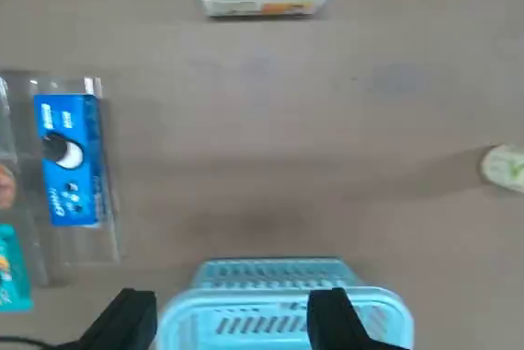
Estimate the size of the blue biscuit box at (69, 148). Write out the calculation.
Physical size: about 17.4 cm
Edges: (65, 94), (76, 225)
Size in pixels = sqrt((76 - 65)^2 + (225 - 94)^2) = 131 px
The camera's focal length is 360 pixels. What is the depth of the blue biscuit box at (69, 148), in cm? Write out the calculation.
Depth = focal length * physical size / size in pixels = 360 * 17.4 / 131 = 47.8 cm
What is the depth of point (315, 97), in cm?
55.1
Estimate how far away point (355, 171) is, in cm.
58.3
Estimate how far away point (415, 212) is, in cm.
60.6
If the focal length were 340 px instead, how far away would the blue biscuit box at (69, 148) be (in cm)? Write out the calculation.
Depth = focal length * physical size / size in pixels = 340 * 17.4 / 131 = 45.2 cm
